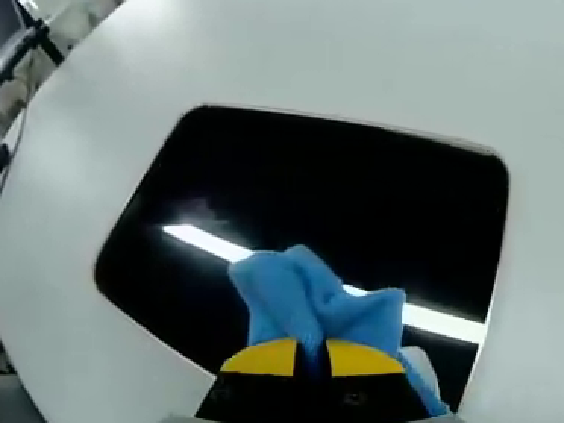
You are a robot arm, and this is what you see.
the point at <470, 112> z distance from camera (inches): 6.6
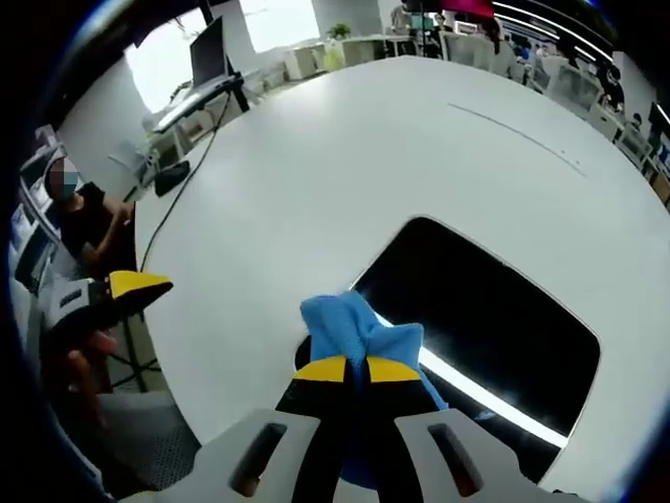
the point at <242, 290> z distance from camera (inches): 6.9
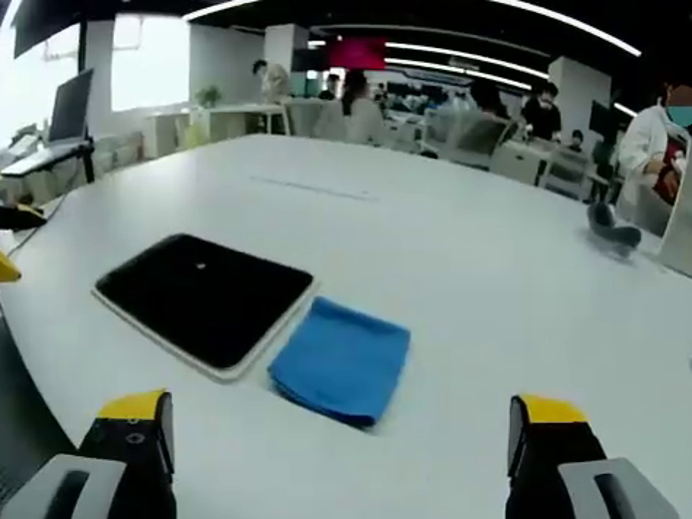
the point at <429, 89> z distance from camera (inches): 208.8
